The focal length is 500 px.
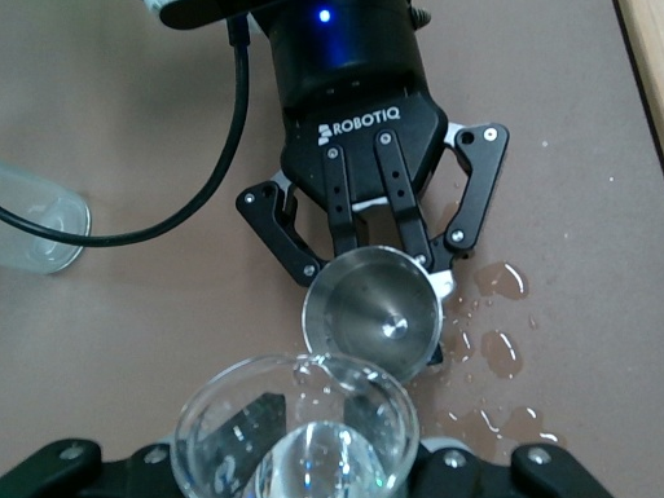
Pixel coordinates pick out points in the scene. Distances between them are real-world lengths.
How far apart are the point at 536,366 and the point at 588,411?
0.034m

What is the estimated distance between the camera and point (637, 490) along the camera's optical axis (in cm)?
25.1

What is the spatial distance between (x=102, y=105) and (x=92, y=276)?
5.95 inches

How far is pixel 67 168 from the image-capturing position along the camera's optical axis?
0.429 metres

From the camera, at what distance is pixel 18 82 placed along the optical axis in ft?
1.562

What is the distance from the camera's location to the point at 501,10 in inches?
13.18

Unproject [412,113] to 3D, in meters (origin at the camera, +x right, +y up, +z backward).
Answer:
(0.036, 0.061, -0.222)

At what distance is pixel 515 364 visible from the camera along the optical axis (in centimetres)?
28.3

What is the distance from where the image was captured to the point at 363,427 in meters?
0.130

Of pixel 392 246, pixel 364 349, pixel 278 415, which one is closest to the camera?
pixel 278 415

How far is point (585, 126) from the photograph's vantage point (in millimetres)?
299

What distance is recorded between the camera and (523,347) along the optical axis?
284mm

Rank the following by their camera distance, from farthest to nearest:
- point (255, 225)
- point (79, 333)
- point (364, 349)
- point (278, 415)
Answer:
point (79, 333)
point (255, 225)
point (364, 349)
point (278, 415)

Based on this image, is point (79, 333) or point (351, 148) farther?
point (79, 333)

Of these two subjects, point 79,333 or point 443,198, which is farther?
point 79,333

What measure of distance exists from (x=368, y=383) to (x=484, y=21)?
11.68 inches

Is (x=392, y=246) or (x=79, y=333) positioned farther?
(x=79, y=333)

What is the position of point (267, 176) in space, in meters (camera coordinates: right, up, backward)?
(-0.047, 0.053, -0.365)

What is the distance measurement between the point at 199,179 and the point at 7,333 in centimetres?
20.0

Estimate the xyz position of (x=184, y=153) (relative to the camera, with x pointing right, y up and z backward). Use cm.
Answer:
(-11.5, 7.5, -39.4)

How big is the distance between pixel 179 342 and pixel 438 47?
0.276 meters

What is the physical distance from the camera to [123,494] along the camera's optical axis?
106 mm

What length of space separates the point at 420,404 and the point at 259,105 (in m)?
0.244
